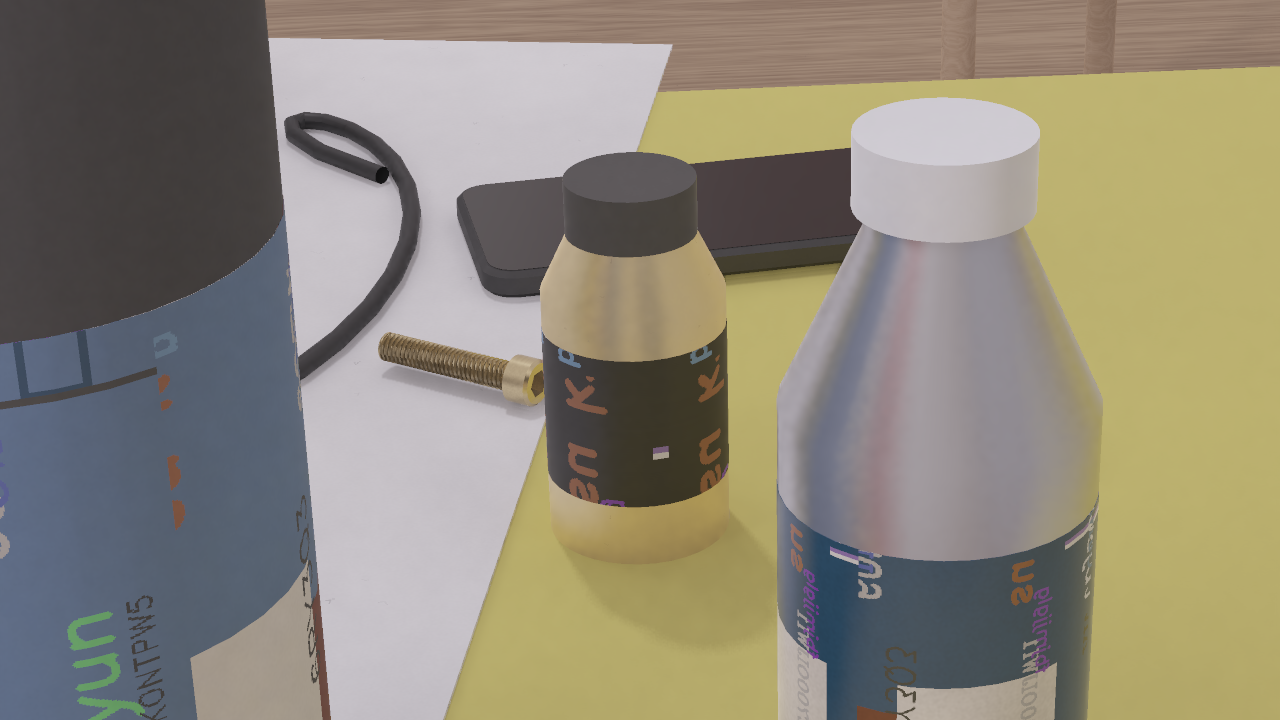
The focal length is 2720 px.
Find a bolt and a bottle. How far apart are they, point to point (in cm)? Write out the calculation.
Bolt: pixel (469, 366), depth ≈ 70.1 cm
Bottle: pixel (938, 444), depth ≈ 43.1 cm
Offset in the image plane ≈ 9.2 cm
Depth offset = 70.1 − 43.1 = 27.0 cm
Total distance = √(offset in the image plane² + depth offset²) = √(9.2² + 27.0²) = 28.5 cm
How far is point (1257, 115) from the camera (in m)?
0.871
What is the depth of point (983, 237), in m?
0.428
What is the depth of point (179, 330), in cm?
39.1
